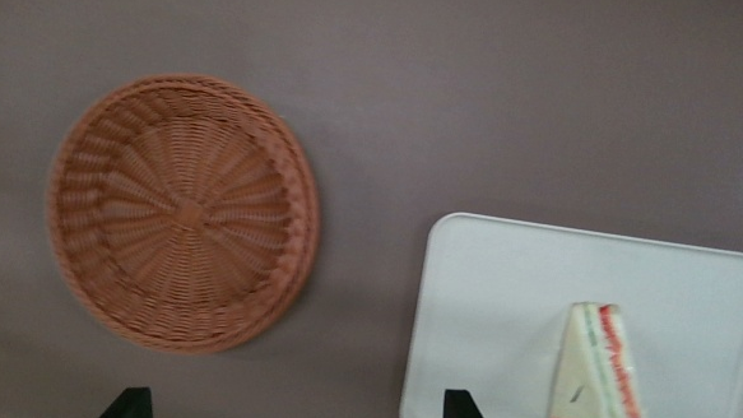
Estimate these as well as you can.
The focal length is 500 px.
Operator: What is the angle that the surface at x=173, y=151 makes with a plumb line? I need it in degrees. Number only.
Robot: 88
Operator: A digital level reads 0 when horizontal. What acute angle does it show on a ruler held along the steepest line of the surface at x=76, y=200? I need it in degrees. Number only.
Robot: 51
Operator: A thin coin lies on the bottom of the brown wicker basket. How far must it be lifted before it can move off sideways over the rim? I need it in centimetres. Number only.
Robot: 4.5
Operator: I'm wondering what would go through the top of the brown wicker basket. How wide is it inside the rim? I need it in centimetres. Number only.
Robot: 27.5
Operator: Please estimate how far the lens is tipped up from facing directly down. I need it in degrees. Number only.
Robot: 2
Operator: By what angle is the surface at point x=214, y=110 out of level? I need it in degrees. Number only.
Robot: 54
